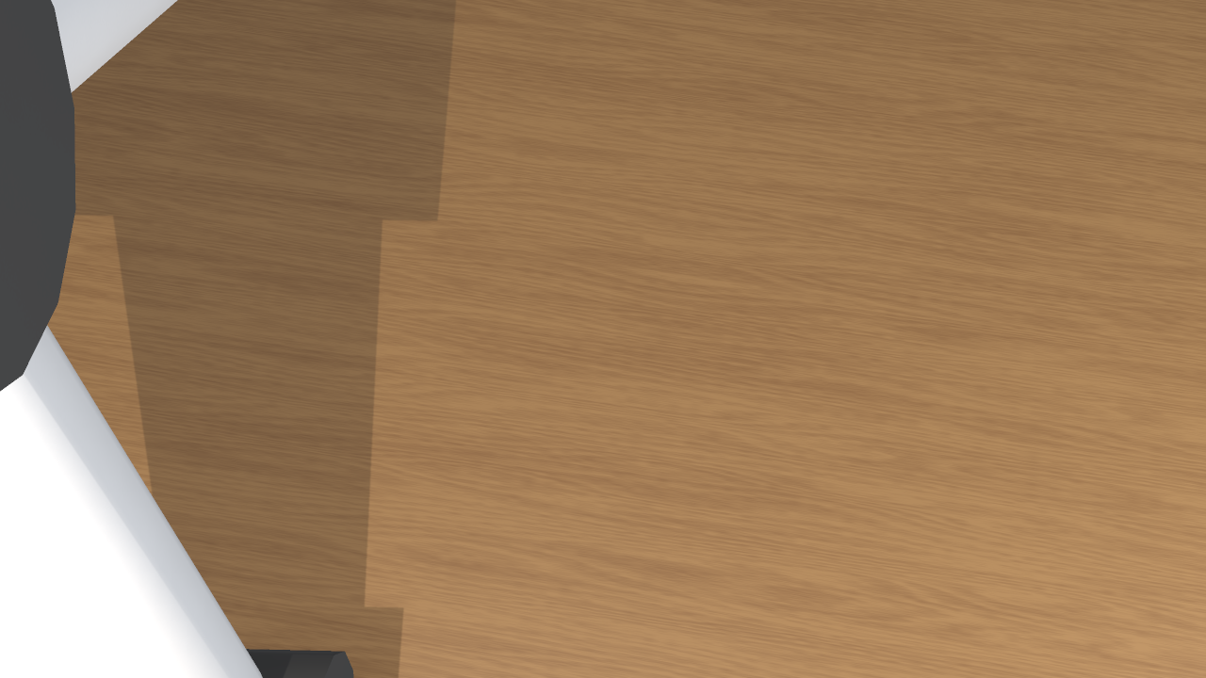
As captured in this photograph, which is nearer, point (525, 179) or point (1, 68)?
point (1, 68)

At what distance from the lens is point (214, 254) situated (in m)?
0.809

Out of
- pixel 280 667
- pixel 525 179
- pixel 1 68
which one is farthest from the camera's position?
pixel 525 179

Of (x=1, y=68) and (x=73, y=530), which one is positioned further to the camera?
(x=73, y=530)

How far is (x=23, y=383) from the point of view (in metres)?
0.303

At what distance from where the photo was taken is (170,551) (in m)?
0.405

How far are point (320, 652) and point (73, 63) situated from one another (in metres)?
0.315

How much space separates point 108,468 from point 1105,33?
713mm

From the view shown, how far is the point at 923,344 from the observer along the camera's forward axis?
0.781m

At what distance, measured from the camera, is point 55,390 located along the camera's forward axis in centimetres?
32.1

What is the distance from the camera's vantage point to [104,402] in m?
0.774

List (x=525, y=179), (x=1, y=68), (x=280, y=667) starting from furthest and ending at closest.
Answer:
(x=525, y=179)
(x=280, y=667)
(x=1, y=68)

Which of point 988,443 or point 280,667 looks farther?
point 988,443

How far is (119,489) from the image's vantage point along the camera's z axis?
0.362 metres

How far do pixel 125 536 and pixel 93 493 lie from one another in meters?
0.026

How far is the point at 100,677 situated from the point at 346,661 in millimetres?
201

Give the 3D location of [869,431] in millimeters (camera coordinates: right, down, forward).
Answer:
(150, 52, 761)

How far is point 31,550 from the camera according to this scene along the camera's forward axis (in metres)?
0.330

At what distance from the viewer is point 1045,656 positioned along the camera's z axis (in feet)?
2.340

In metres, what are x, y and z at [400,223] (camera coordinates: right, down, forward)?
(-0.122, -0.070, 0.815)

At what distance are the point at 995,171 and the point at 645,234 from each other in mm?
217

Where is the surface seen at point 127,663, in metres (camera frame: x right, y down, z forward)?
(-0.139, 0.095, 0.394)

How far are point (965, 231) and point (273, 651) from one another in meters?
0.470
